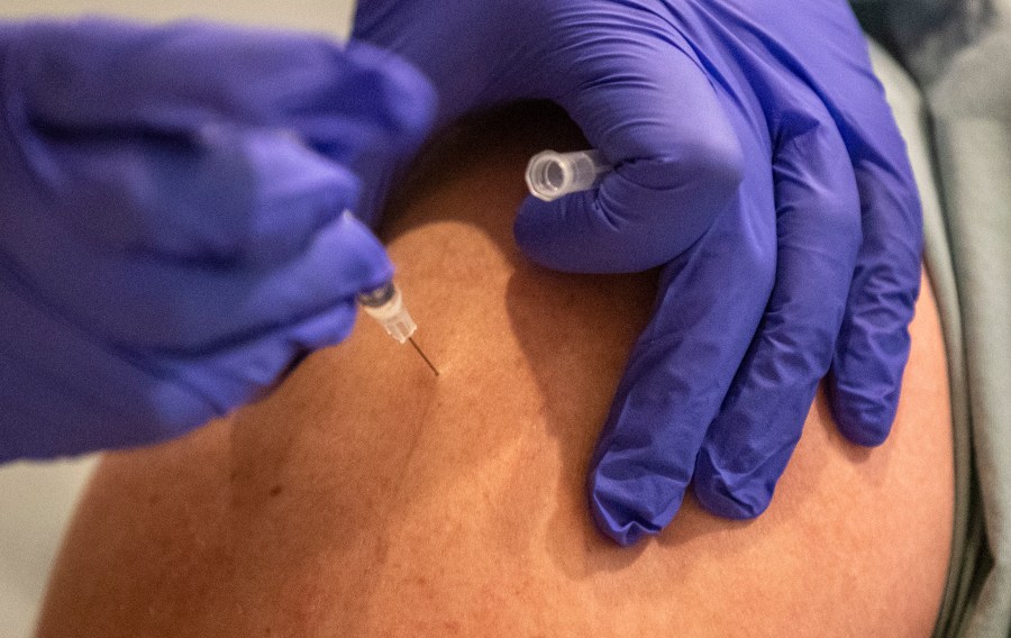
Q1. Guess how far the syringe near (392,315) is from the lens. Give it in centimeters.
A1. From the lens, the syringe near (392,315) is about 20.3 centimeters away.

